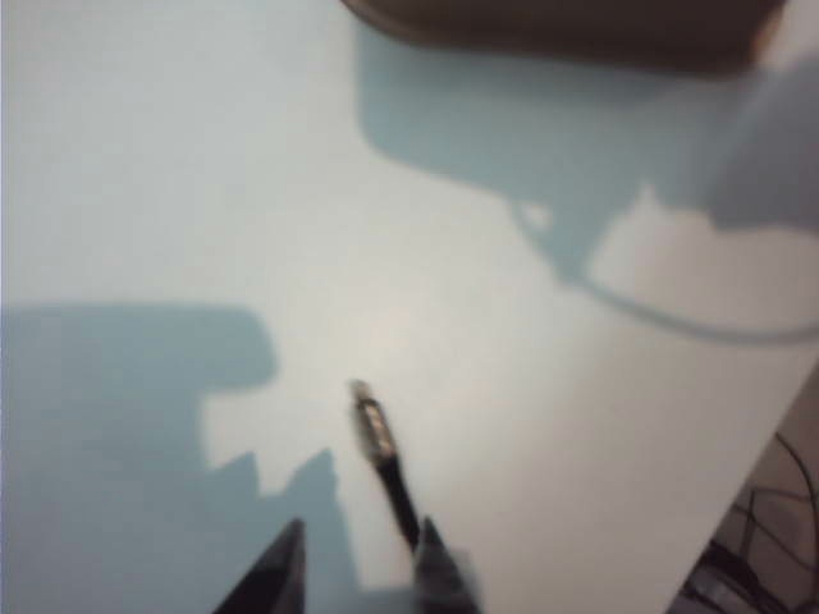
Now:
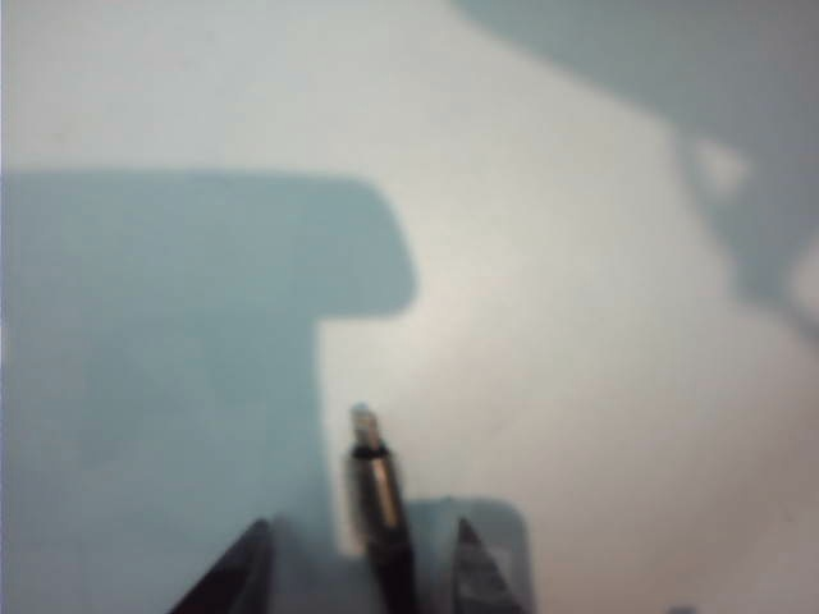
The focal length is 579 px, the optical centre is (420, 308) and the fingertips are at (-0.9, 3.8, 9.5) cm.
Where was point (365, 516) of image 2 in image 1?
[367, 439]
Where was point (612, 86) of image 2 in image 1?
[467, 178]
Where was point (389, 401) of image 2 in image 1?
[369, 375]
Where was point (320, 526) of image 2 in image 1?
[342, 453]
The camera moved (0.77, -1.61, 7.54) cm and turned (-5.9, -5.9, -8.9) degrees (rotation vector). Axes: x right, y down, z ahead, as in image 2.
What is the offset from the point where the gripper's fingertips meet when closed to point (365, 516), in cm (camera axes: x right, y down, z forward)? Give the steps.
Same point in image 1: (367, 439)
Lens distortion: small
With the camera's turn undone = (367, 439) rotated by (5.9, 5.9, 8.9) degrees = (412, 372)
Shift in y = 372 - 516 = -144 px
Pixels from centre = 372 - 308 = 64 px
Depth = (focal length * move down - pixels from centre * move ahead) / shift = (579 * (-1.61) - 64 * 7.54) / (-144) = (-932.19 - 482.56) / (-144) = -1414.75 / (-144) = 9.8 cm
Right of the camera = (x - centre x) * depth / focal length = (365 - 420) * 9.8 / 579 = -0.9 cm
Down from the camera = (y - centre y) * depth / focal length = (516 - 308) * 9.8 / 579 = 3.5 cm
From the fingertips = (right, down, depth) - fingertips = (-0.9, 3.5, 9.8) - (-0.9, 3.8, 9.5) = (0.0, -0.3, 0.3) cm
If I closed now, would that point be between the fingertips? yes
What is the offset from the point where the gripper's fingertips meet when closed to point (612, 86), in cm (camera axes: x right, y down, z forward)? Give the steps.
Same point in image 1: (467, 178)
Lens distortion: small
With the camera's turn undone = (467, 178) rotated by (5.9, 5.9, 8.9) degrees = (555, 125)
Shift in x = 555 - 612 = -57 px
Pixels from centre = 555 - 420 = 135 px
Depth = (focal length * move right - pixels from centre * move ahead) / shift = (579 * 0.77 - 135 * 7.54) / (-57) = (445.83 - 1017.9) / (-57) = -572.07 / (-57) = 10.0 cm
Right of the camera = (x - centre x) * depth / focal length = (612 - 420) * 10.0 / 579 = 3.3 cm
Down from the camera = (y - centre y) * depth / focal length = (86 - 308) * 10.0 / 579 = -3.8 cm
From the fingertips = (right, down, depth) - fingertips = (3.3, -3.8, 10.0) - (-0.9, 3.8, 9.5) = (4.2, -7.6, 0.5) cm
If I closed now, would that point be between the fingertips? no
